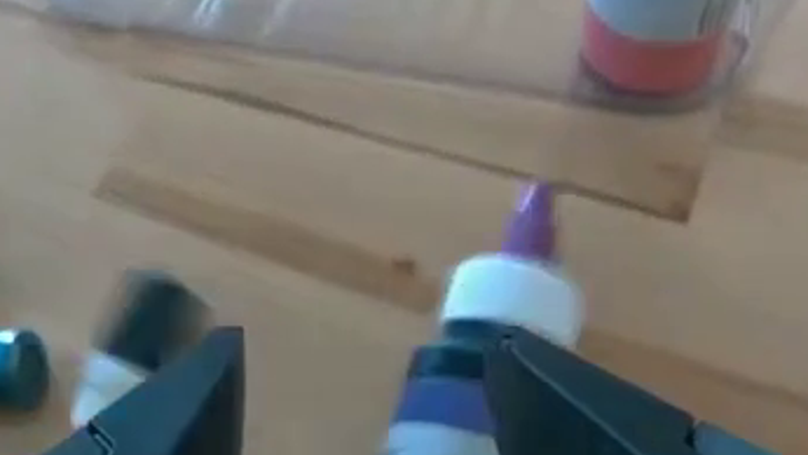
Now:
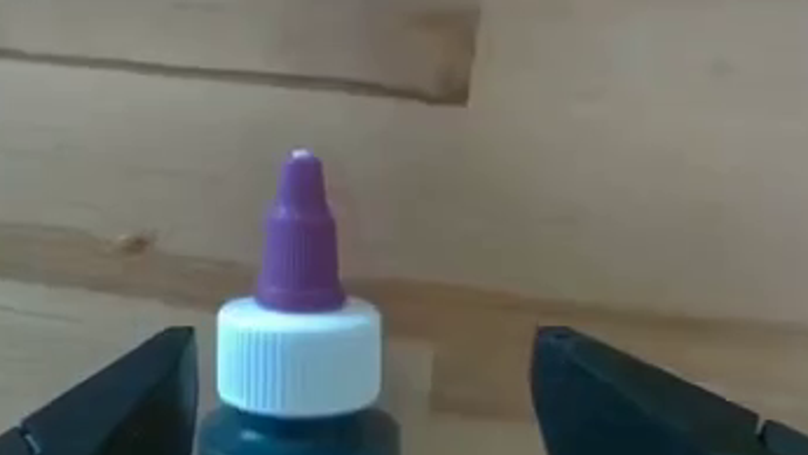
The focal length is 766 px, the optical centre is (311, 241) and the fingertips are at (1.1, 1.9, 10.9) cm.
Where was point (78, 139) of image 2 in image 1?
[383, 190]
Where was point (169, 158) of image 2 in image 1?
[447, 215]
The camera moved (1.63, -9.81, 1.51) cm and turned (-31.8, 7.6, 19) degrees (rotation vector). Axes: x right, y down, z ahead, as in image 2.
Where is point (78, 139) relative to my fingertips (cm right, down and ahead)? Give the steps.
In image 1: (383, 190)
Lens distortion: small
With the camera's turn undone = (383, 190) rotated by (31.8, -7.6, -19) degrees = (177, -307)
Shift in y = -307 - 139 = -446 px
Pixels from centre = -307 - 241 = -548 px
Depth = (focal length * move down - pixels from centre * move ahead) / shift = (766 * (-9.81) - (-548) * 1.51) / (-446) = (-7514.46 - (-827.48)) / (-446) = -6686.98 / (-446) = 15.0 cm
Right of the camera = (x - centre x) * depth / focal length = (78 - 311) * 15.0 / 766 = -4.6 cm
Down from the camera = (y - centre y) * depth / focal length = (139 - 241) * 15.0 / 766 = -2.0 cm
From the fingertips = (right, down, depth) - fingertips = (-4.6, -2.0, 15.0) - (1.1, 1.9, 10.9) = (-5.7, -3.9, 4.1) cm
Would the fingertips close on that exact spot? no
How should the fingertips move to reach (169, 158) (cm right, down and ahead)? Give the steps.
In image 1: (447, 215)
Lens distortion: small
With the camera's turn undone = (447, 215) rotated by (31.8, -7.6, -19) degrees = (261, -296)
Shift in y = -296 - 158 = -454 px
Pixels from centre = -296 - 241 = -537 px
Depth = (focal length * move down - pixels from centre * move ahead) / shift = (766 * (-9.81) - (-537) * 1.51) / (-454) = (-7514.46 - (-810.87)) / (-454) = -6703.59 / (-454) = 14.8 cm
Right of the camera = (x - centre x) * depth / focal length = (169 - 311) * 14.8 / 766 = -2.7 cm
Down from the camera = (y - centre y) * depth / focal length = (158 - 241) * 14.8 / 766 = -1.6 cm
From the fingertips = (right, down, depth) - fingertips = (-2.7, -1.6, 14.8) - (1.1, 1.9, 10.9) = (-3.8, -3.5, 3.9) cm
Would the fingertips close on that exact spot? no
